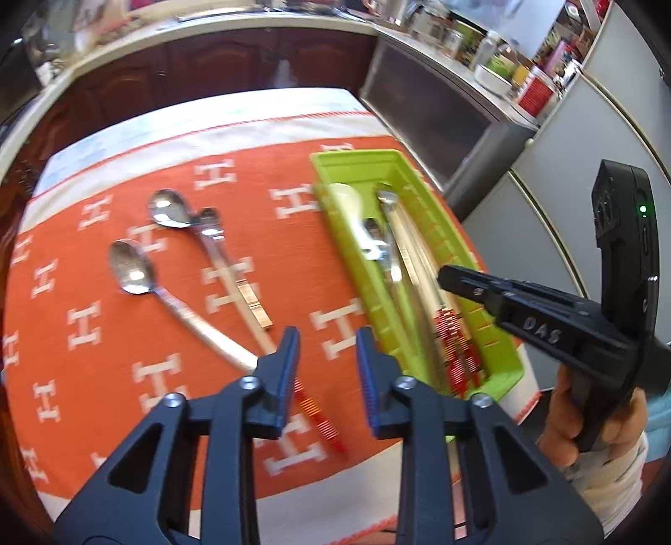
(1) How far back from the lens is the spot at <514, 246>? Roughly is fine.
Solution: 20 inches
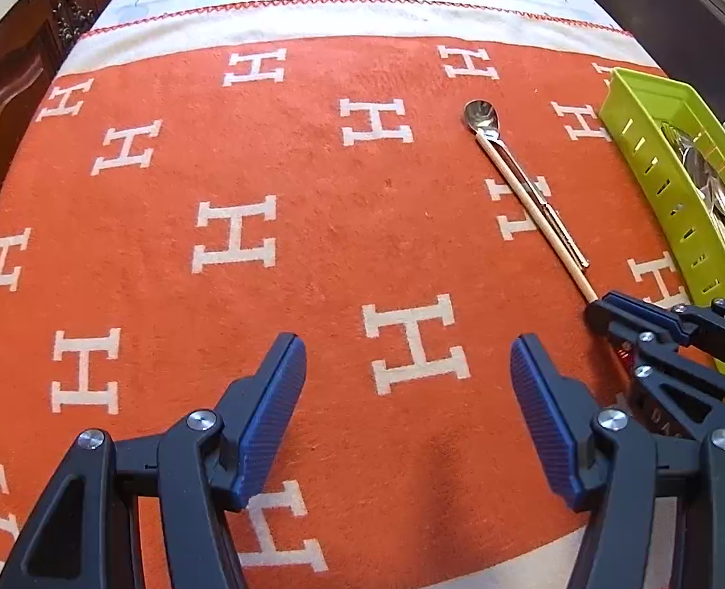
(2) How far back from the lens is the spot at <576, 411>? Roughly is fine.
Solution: 3 inches
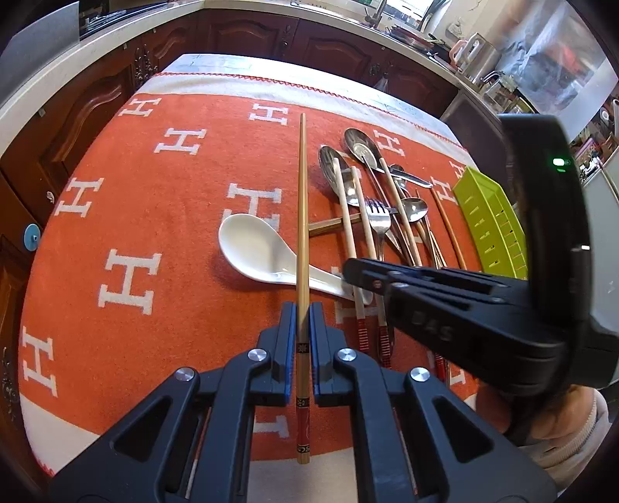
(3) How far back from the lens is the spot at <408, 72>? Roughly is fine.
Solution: 29 inches
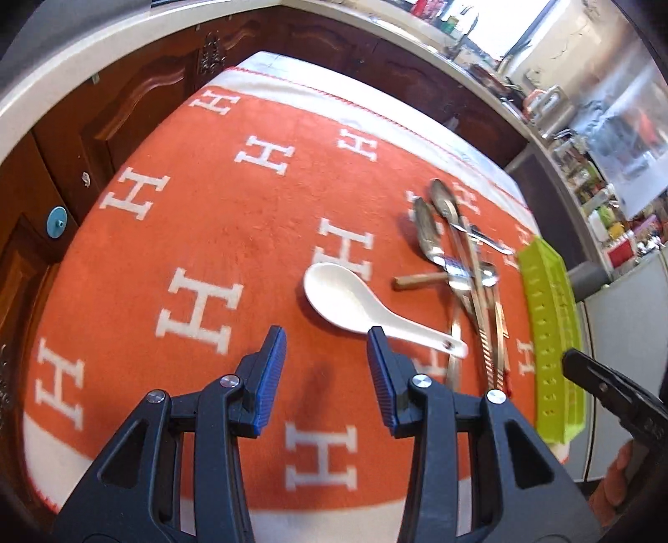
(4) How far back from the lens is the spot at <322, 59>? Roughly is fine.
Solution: 26 inches
